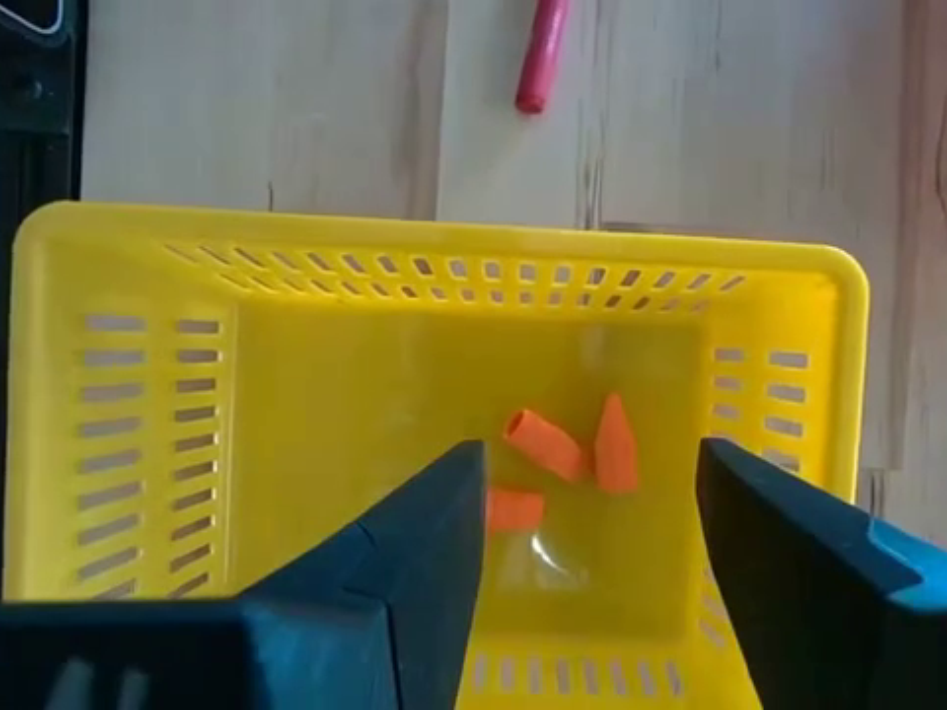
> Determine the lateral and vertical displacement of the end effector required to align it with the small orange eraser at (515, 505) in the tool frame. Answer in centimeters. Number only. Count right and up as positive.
-1.7, -3.8
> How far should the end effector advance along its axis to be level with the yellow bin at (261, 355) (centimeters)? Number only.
6.0
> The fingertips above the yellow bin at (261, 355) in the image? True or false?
False.
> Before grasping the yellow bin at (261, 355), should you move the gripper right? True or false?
False.
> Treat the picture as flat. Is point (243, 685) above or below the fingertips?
Below.
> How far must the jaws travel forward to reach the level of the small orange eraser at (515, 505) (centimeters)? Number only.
4.4
